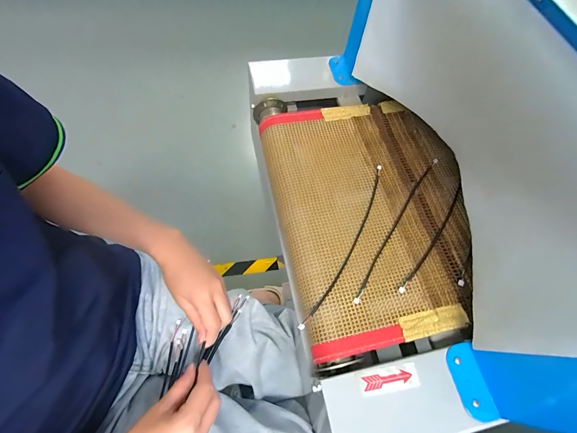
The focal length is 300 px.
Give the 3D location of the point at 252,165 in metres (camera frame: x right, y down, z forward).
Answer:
(-0.263, -0.376, 2.197)

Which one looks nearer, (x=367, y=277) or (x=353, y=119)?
(x=367, y=277)

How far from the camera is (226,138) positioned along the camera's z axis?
2.182m

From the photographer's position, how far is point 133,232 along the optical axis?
351 mm

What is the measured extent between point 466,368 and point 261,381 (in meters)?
0.302

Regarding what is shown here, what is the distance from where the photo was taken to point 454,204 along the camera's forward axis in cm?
46.5

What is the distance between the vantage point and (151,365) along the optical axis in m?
0.422

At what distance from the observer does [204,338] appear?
0.336 meters

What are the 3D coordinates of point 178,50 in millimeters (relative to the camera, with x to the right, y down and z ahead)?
(-726, -1089, 1953)

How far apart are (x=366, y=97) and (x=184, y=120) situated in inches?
71.78

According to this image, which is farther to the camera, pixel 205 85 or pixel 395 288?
pixel 205 85

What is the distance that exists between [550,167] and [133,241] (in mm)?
434

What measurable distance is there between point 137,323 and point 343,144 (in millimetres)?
415

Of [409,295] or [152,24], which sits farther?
[152,24]

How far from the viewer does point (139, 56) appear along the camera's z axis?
1954 millimetres

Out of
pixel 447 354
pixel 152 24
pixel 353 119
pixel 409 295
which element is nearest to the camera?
pixel 447 354

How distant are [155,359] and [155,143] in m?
2.052

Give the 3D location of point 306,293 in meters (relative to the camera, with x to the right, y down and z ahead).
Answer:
(0.024, 0.103, 0.396)

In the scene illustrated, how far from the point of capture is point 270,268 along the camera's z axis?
1.073 meters

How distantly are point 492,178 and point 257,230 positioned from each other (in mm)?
1867

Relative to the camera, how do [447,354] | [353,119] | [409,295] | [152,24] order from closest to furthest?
[447,354] < [409,295] < [353,119] < [152,24]

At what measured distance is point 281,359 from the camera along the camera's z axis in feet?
1.565

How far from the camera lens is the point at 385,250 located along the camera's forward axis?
0.422m
